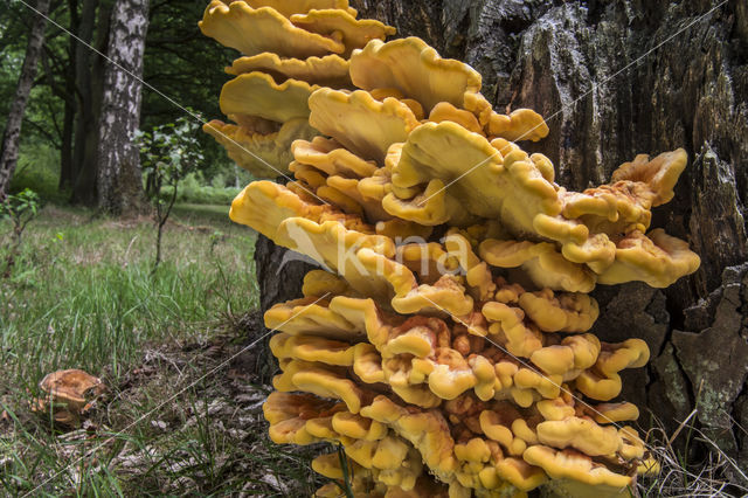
depth of the green foliage at (167, 166)
In meters, please. Leave out the unit.
3.00
What would the green foliage at (167, 166) measure tip to tip, in meters? Leave out the unit.
0.73
